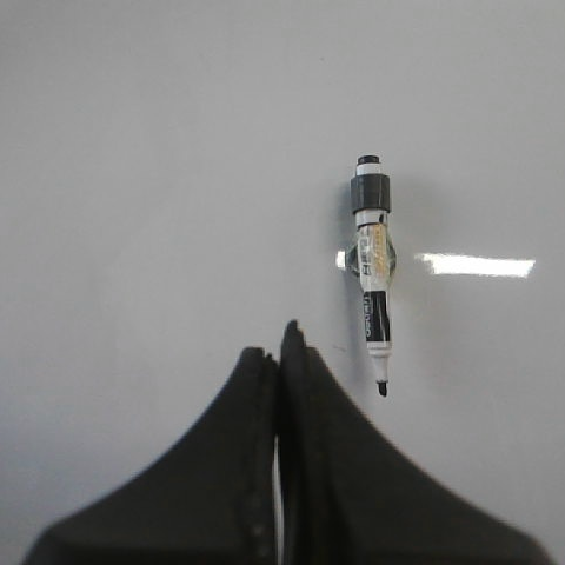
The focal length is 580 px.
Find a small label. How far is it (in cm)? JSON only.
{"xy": [373, 300], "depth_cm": 33.1}
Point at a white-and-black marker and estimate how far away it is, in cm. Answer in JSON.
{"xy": [373, 264], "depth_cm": 33.5}
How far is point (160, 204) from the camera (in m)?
0.372
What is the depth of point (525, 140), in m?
0.367
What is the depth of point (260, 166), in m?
0.372
